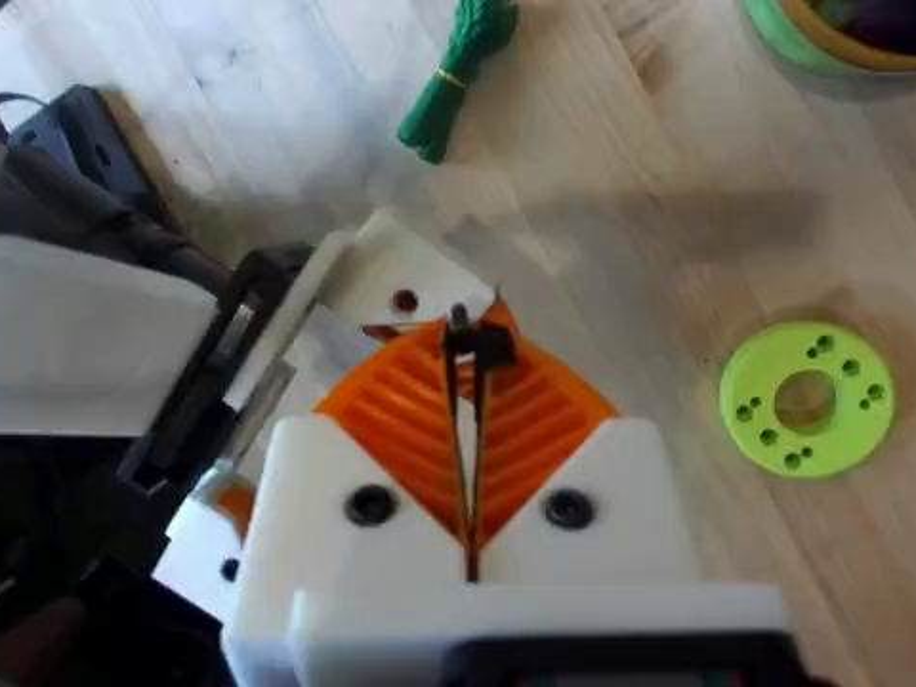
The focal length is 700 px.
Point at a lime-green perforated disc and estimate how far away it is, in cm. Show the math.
Pixel: (810, 451)
Edges: (807, 323), (807, 478)
Span in the image = 478 - 323 = 155 px
Real span ≈ 8.7 cm
Depth = focal length * real span / span in the image = 700 * 8.7 / 155 = 39.3 cm
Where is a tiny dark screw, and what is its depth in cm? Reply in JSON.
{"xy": [373, 502], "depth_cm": 13.0}
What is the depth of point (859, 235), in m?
0.394
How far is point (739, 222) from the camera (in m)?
0.402
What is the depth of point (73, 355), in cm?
21.1
